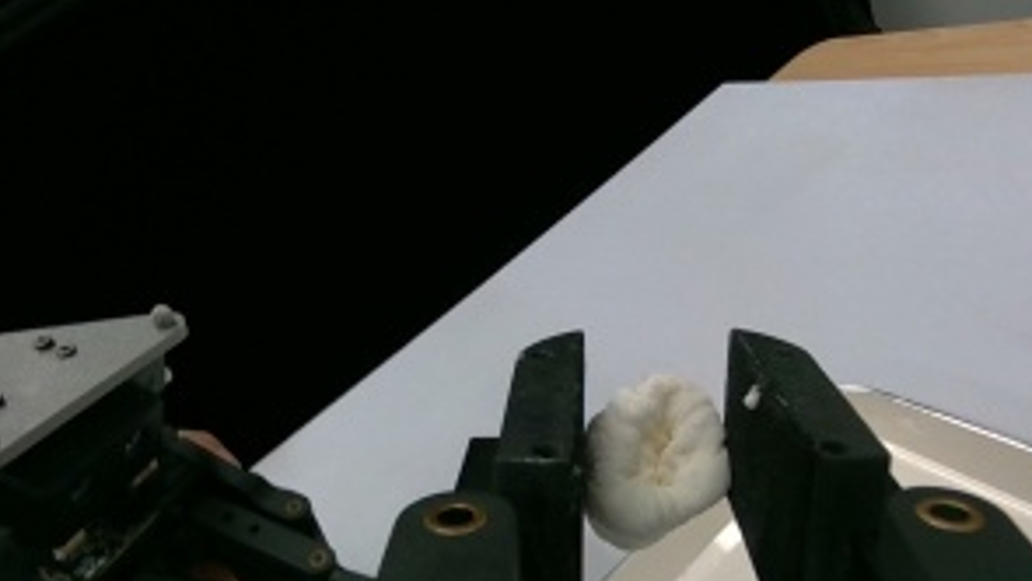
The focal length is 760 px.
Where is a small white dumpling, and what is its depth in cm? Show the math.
Pixel: (655, 456)
Edge pixels: (659, 376), (659, 537)
Span in pixels = 537 − 376 = 161 px
Actual span ≈ 1.9 cm
Distance = focal length × actual span / span in pixels = 760 × 1.9 / 161 = 9.0 cm
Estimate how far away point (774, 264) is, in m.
0.386
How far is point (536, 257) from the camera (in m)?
0.551
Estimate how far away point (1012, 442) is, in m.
0.218
